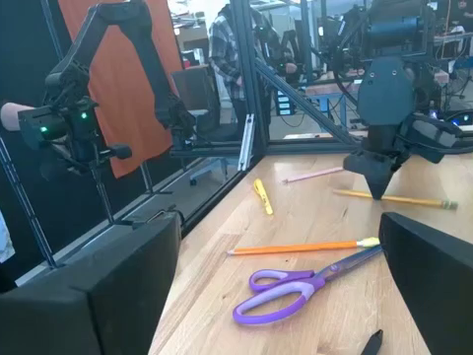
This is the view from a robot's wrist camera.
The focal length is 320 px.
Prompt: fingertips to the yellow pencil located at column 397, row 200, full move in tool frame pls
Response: right: 21.4 cm, down: 15.6 cm, forward: 36.0 cm

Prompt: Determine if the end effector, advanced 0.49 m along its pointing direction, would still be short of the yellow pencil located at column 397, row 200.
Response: nope

